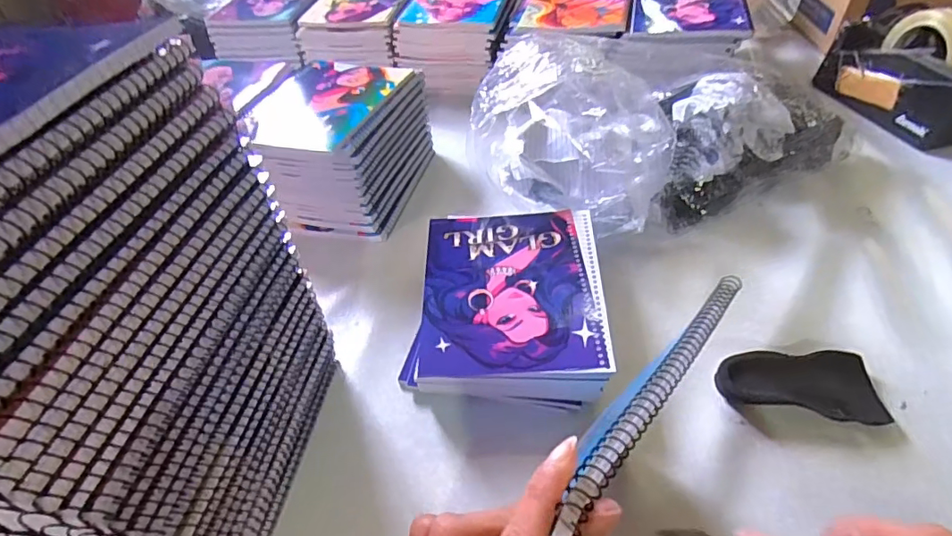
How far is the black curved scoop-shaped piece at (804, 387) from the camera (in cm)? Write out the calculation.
Opposite edges: (714, 383), (886, 407)
Physical span ~ 13.6 cm
Span in the image = sqrt((886 - 714)**2 + (407 - 383)**2) = 174 px
Focal length ~ 510 px
Distance = focal length * physical span / span in the image = 510 * 13.6 / 174 = 39.9 cm
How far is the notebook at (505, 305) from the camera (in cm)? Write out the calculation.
Opposite edges: (422, 295), (604, 295)
Physical span ~ 16.5 cm
Span in the image = 604 - 422 = 182 px
Distance = focal length * physical span / span in the image = 510 * 16.5 / 182 = 46.2 cm
